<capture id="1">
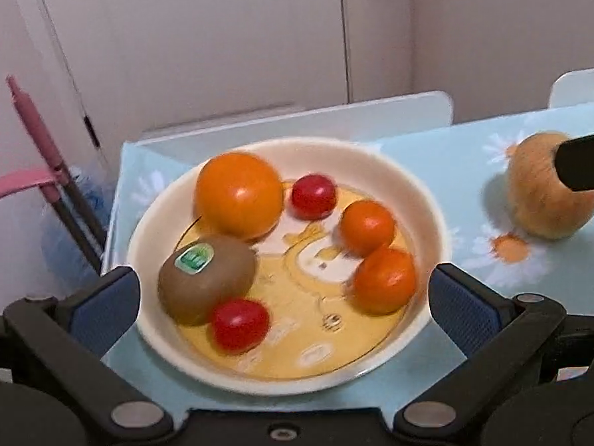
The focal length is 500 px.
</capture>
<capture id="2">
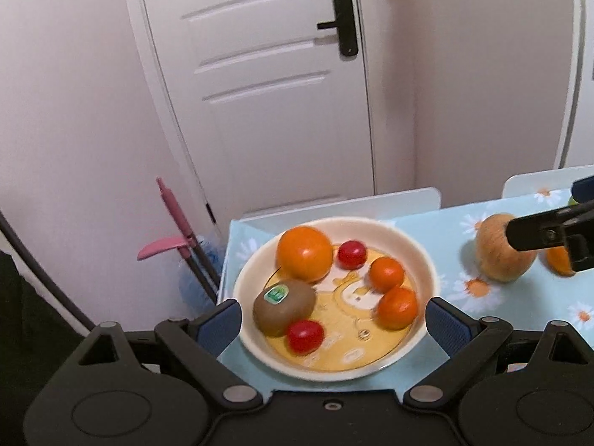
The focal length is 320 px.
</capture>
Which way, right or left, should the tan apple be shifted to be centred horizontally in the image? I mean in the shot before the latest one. Left
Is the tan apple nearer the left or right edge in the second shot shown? Right
